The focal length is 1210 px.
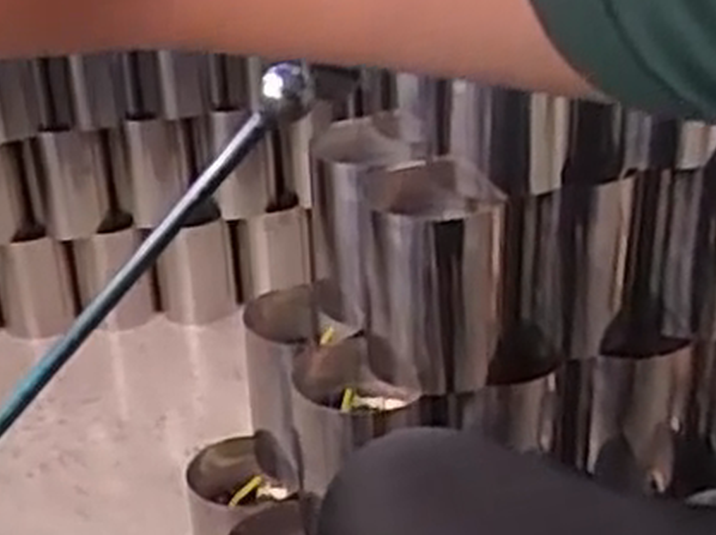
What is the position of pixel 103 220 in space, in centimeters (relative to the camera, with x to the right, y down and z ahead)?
(-37.7, -7.1, 177.7)

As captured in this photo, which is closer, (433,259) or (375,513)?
(375,513)

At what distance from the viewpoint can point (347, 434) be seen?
3.349 ft

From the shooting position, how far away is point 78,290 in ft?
5.956

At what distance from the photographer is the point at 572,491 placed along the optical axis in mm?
617

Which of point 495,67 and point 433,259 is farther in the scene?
point 433,259

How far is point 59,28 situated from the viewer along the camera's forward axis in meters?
0.332

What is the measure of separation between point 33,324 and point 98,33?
60.49 inches

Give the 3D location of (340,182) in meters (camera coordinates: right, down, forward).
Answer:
(-0.016, -0.073, 1.066)

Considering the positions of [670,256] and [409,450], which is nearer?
[409,450]

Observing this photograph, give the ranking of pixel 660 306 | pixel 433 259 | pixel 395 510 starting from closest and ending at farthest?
pixel 395 510 → pixel 433 259 → pixel 660 306

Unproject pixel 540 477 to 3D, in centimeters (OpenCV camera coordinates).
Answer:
(9.2, 10.7, 62.3)

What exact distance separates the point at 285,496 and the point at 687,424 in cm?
40.0

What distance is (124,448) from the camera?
5.092 ft

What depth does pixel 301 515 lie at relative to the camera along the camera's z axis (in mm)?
1167

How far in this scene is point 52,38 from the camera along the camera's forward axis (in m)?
0.334

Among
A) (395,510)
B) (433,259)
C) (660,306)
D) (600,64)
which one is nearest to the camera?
(600,64)

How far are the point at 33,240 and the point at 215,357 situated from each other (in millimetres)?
317

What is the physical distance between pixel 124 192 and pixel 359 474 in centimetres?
122.1

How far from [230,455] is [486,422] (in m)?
0.330

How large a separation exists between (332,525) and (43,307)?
1.273 meters

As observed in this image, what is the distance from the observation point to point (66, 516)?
1.428 meters

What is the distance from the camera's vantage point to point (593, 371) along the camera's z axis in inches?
41.95
